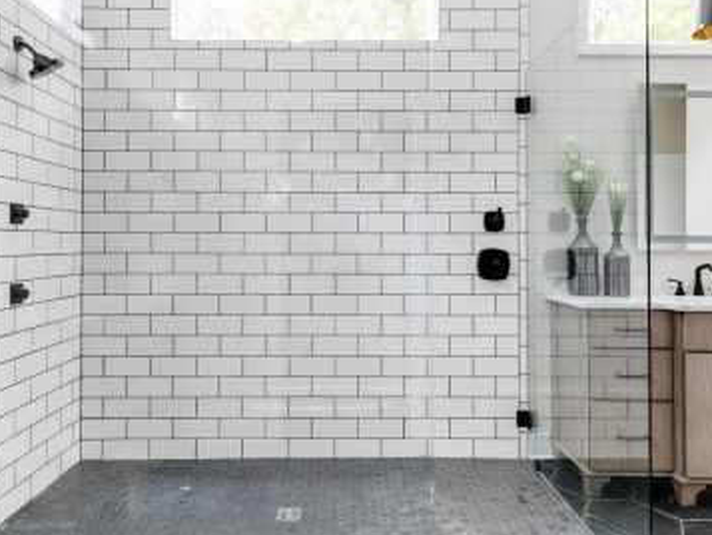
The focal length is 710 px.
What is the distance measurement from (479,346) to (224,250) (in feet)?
4.93

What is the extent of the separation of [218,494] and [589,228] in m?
1.66

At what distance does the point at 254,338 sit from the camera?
8.11 ft

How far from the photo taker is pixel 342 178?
2.48 metres

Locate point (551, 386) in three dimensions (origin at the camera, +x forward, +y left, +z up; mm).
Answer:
(3213, -872, -524)

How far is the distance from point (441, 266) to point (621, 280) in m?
1.06

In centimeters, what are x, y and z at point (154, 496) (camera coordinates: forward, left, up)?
(248, 68, -77)

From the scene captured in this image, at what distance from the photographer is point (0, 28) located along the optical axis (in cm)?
254

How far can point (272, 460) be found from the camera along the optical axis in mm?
2485

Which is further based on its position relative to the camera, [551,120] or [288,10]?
[551,120]

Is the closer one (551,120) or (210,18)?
(210,18)

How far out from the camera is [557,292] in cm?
307

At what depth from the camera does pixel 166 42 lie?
2.43 meters

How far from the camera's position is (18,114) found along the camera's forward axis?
2657 mm

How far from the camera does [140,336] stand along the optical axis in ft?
8.34

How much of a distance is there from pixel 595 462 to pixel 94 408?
6.06 feet

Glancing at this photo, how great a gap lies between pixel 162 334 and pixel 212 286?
246 millimetres

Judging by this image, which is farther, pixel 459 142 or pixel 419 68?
pixel 459 142

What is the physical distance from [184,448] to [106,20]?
5.03 ft

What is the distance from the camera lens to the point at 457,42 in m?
3.43

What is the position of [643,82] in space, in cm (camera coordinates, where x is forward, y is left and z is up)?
(224, -92, 59)
